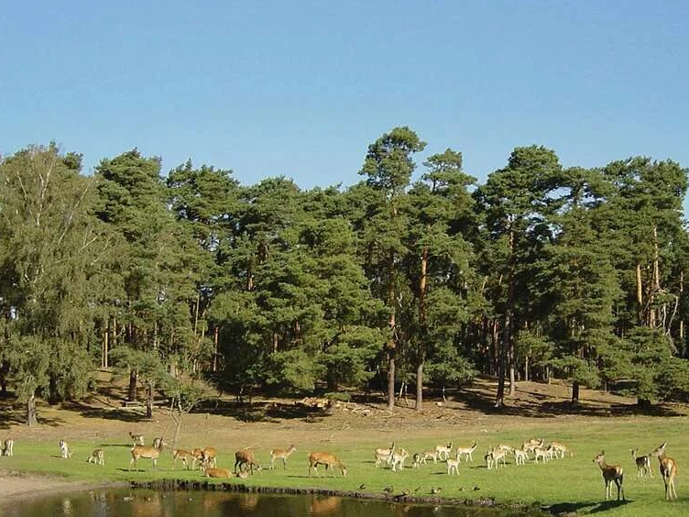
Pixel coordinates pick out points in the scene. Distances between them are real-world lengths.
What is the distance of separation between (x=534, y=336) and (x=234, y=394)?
2508 centimetres

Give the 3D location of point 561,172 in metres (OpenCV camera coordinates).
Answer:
(16.07, -6.36, 65.00)

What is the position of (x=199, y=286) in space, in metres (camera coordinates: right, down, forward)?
(-11.82, 2.28, 72.73)

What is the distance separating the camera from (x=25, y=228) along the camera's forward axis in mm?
51905

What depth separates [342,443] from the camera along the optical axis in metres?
49.1

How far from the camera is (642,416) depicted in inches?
2361

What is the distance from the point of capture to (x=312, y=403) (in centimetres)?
6561

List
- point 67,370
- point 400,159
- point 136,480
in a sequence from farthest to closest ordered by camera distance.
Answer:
point 400,159 → point 67,370 → point 136,480

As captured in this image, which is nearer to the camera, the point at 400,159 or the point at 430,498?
the point at 430,498

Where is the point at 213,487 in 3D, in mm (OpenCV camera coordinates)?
(-4990, 8694, 33839)

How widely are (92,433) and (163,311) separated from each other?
31.0 ft

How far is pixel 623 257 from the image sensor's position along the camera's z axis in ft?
215

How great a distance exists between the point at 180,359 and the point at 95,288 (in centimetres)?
734

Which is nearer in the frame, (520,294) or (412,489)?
(412,489)

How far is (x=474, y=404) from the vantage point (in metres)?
68.2

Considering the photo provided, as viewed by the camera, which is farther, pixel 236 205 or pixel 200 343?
pixel 236 205

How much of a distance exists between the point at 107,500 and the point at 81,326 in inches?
904

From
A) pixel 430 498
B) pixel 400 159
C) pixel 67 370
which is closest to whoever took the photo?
pixel 430 498

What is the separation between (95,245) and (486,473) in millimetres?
31959

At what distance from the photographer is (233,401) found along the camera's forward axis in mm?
68777

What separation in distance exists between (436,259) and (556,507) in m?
40.2

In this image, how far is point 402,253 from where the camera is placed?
206 ft

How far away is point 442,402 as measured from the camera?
68.7m
